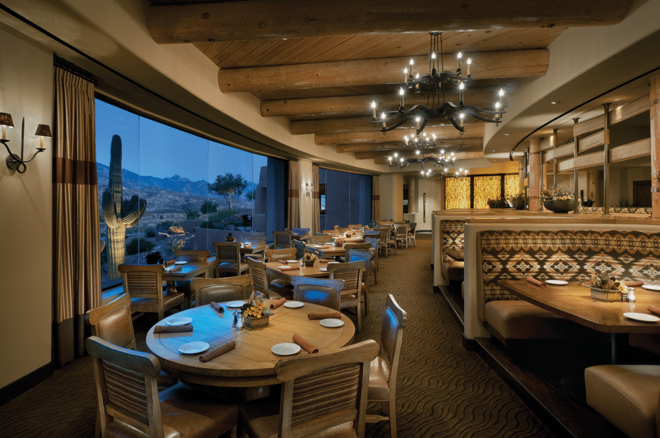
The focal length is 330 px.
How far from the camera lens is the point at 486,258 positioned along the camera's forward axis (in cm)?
354

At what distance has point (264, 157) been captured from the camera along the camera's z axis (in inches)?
379

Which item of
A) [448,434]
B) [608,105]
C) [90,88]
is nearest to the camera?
[448,434]

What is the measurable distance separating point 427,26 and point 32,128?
386 cm

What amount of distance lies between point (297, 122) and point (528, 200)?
260 inches

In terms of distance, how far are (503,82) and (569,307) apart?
5.22m

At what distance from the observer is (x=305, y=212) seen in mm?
10844

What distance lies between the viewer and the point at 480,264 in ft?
11.6

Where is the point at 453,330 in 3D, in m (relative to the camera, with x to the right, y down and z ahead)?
(1.59, 1.44, 4.32)

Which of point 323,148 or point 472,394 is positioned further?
point 323,148

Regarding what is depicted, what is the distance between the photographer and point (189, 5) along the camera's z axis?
3484 millimetres

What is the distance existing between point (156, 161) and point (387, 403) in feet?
18.2

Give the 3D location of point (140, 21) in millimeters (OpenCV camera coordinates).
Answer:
(-1945, -2033, 3407)

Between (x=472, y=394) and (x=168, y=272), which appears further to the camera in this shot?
(x=168, y=272)

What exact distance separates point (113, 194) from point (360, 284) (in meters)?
3.87

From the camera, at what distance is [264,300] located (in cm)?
288

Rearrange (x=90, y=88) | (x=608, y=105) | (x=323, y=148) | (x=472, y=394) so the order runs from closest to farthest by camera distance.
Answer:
(x=472, y=394) < (x=90, y=88) < (x=608, y=105) < (x=323, y=148)

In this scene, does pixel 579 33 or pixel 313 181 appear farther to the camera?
pixel 313 181

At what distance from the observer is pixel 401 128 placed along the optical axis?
367 inches

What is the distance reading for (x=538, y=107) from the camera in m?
5.56

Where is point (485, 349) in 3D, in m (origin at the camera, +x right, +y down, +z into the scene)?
(1.57, 1.32, 3.40)

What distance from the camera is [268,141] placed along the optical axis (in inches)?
309

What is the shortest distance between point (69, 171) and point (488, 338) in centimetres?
477
